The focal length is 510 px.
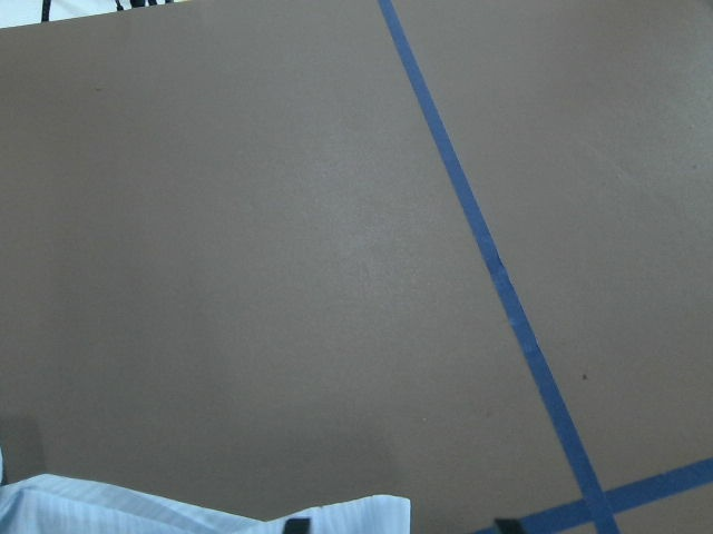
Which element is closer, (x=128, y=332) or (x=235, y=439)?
(x=235, y=439)

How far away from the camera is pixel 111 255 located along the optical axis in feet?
0.952

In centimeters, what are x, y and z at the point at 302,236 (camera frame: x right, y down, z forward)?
(-3.2, -1.7, 29.9)

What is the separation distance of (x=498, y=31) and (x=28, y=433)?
0.395 meters

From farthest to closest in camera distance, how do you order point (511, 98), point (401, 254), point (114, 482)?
1. point (511, 98)
2. point (401, 254)
3. point (114, 482)

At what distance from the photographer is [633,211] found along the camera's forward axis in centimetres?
31.4

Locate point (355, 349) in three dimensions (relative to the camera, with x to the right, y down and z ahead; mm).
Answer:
(-1, 44, 268)

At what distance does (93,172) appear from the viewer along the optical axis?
12.47 inches

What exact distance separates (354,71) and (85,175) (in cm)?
19.0

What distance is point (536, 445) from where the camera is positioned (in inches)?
9.77

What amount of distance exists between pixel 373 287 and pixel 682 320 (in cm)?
17.0

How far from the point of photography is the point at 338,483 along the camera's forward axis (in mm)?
237

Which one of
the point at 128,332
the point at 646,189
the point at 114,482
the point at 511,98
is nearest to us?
the point at 114,482

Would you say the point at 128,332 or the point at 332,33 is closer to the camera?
the point at 128,332

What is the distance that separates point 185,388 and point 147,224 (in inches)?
4.07

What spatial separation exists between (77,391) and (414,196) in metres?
0.212

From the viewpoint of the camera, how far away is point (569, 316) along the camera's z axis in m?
0.281

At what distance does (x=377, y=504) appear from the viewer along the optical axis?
0.708ft

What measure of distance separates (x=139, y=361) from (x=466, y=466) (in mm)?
170

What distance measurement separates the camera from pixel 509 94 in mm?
358

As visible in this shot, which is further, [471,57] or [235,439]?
[471,57]

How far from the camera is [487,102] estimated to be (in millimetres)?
354

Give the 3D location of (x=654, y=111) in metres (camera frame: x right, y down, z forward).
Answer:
(0.205, -0.106, 0.354)
